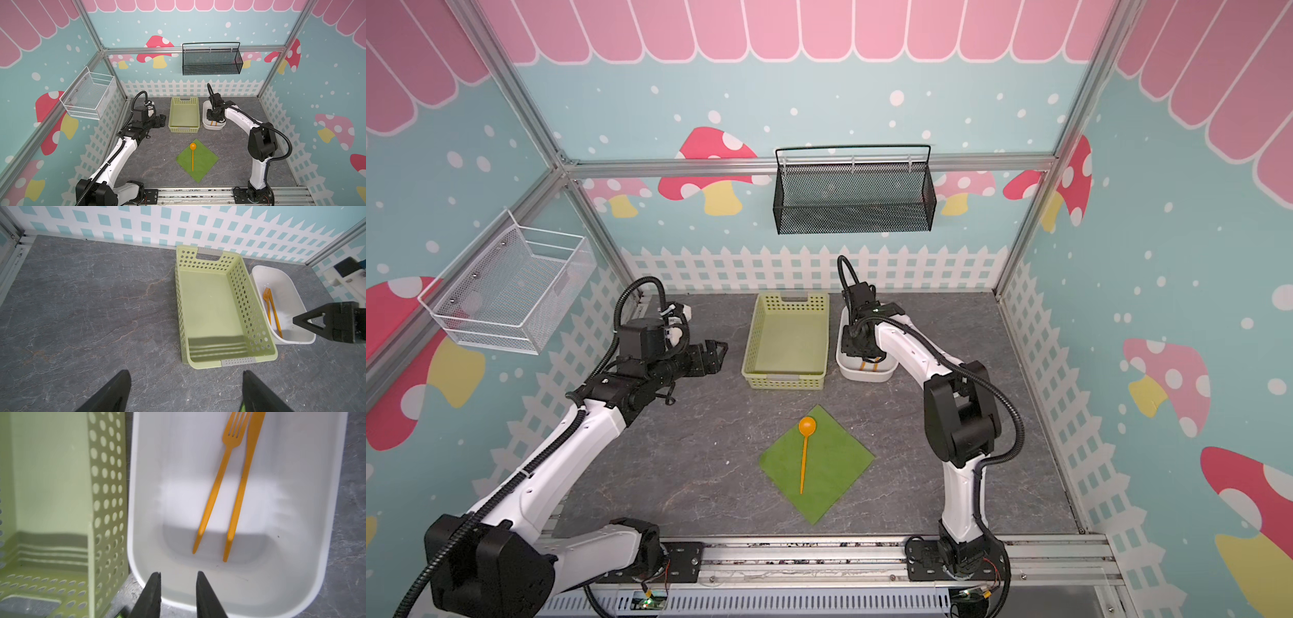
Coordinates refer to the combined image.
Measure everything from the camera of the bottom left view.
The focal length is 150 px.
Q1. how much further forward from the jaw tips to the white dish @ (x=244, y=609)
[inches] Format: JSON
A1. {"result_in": 0.5}

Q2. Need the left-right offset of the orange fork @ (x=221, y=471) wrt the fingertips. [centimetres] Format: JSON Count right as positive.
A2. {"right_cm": 5.5}

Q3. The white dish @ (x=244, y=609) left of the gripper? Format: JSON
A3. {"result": false}

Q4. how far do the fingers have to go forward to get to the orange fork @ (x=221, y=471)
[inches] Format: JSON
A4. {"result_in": 4.3}

